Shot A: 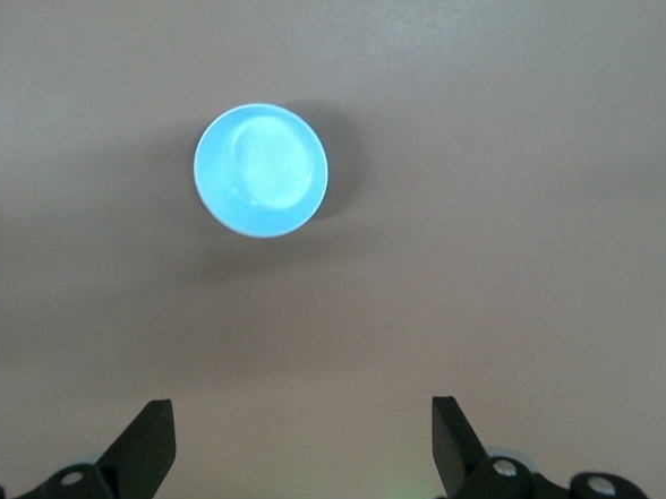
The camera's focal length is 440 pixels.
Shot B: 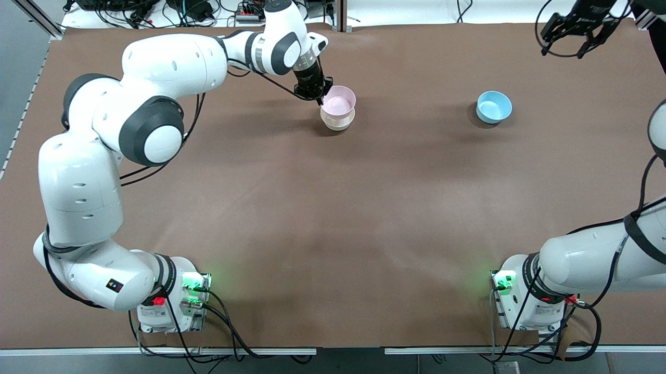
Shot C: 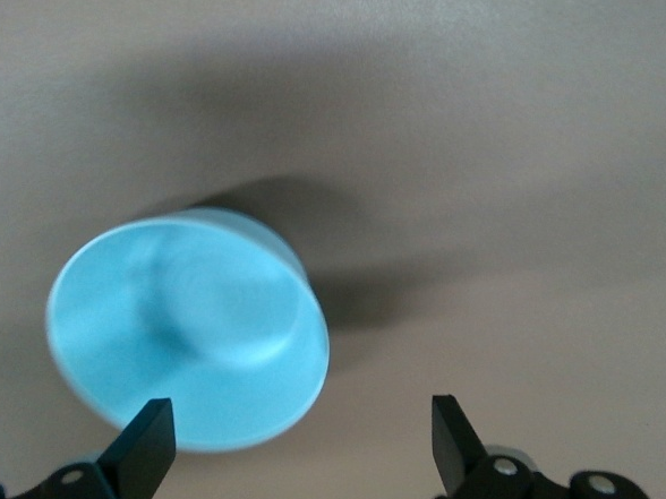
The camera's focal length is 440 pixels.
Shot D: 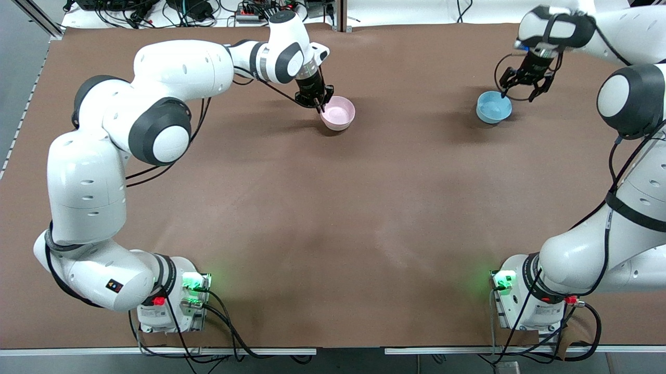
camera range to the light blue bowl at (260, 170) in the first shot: 432 mm
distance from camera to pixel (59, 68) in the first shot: 404 mm
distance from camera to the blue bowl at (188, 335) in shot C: 240 mm
